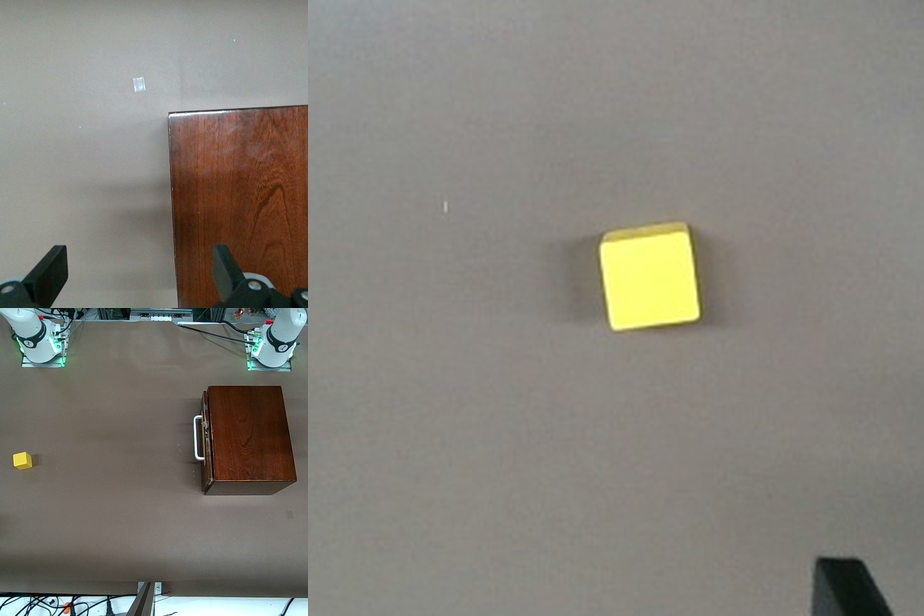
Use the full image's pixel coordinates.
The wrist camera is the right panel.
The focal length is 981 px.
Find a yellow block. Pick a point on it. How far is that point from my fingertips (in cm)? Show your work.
Where the fingertips would meet: at (535, 581), depth: about 16.4 cm
Yellow block: at (647, 278), depth: about 53.5 cm
Forward = object depth - fingertip depth = 53.5 - 16.4 = 37.1 cm
Right of the fingertips: about 3.7 cm
Down from the fingertips: about -3.1 cm
Total distance = sqrt(forward^2 + right^2 + down^2) = sqrt(37.1^2 + 3.7^2 + (-3.1)^2) = 37.4 cm
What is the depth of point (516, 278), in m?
0.595
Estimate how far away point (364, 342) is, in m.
0.606
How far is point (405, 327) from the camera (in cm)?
60.3
